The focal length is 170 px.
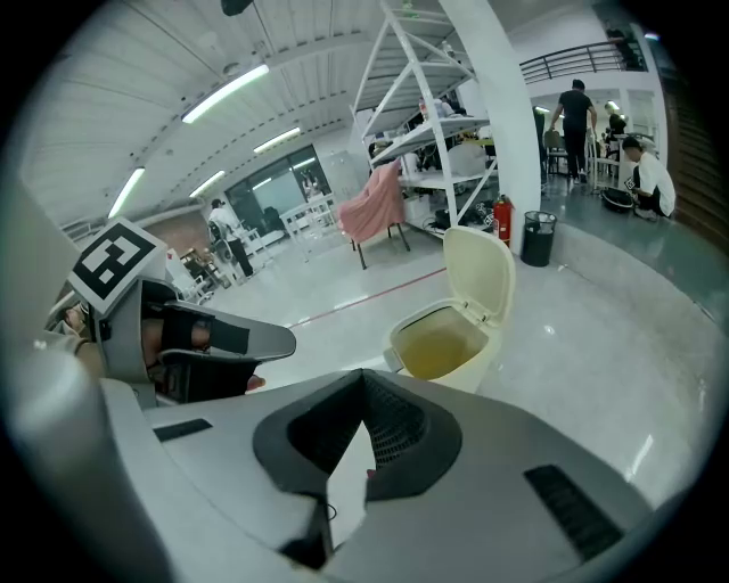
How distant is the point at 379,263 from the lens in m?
1.618

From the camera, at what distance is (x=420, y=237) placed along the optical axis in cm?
179.6

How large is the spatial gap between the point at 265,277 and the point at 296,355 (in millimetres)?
2052

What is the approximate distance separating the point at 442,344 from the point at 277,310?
1520mm

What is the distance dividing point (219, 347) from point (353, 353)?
86.1 centimetres

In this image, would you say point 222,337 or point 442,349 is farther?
point 442,349

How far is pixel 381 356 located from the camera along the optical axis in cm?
81.9

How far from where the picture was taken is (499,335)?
32.5cm

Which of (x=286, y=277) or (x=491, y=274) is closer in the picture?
(x=491, y=274)

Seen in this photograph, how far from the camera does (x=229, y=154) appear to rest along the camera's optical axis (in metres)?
2.738

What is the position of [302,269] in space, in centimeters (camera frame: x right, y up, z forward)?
(-83.7, 27.1, 224.3)

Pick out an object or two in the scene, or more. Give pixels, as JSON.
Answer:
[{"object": "bin", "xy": [456, 368]}]

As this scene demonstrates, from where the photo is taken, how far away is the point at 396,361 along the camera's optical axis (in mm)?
368

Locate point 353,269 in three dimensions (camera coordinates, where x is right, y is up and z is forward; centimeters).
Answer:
(-10.7, 20.0, 170.6)

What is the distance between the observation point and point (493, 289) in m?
0.310

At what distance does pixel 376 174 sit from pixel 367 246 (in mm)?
836

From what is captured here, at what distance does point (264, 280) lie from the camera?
96.80 inches

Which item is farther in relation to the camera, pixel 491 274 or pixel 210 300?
pixel 210 300
